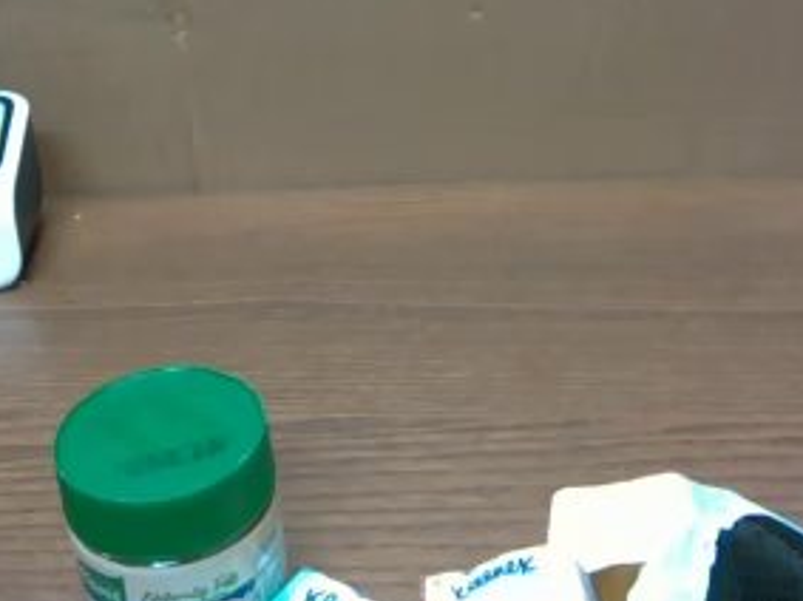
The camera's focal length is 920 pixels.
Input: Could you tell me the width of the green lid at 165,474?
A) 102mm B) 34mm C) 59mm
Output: C
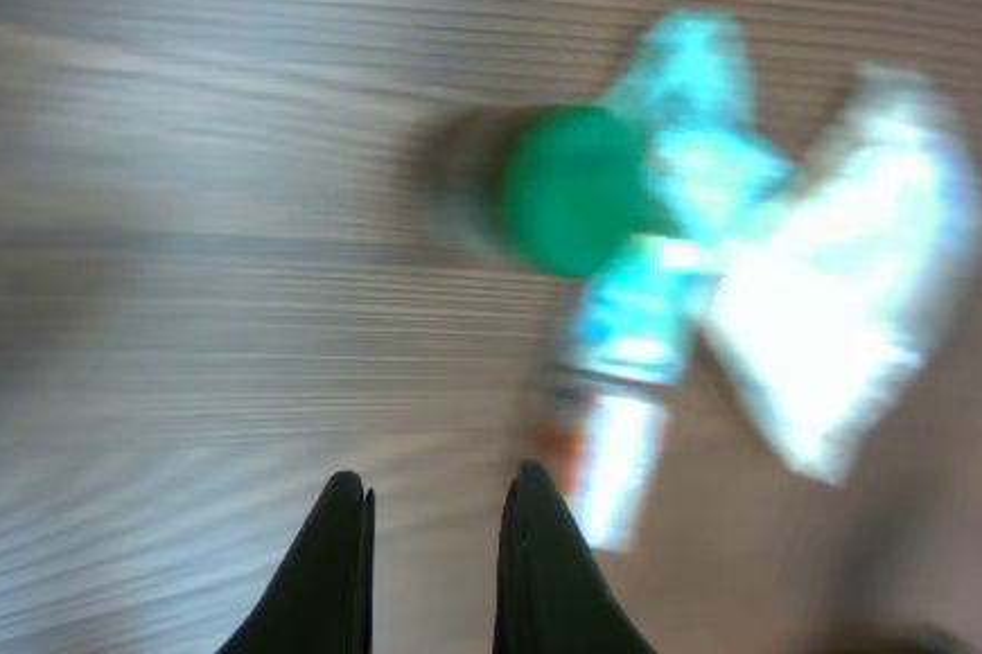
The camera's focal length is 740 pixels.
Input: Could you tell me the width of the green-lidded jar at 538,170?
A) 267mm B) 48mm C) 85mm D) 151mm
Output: C
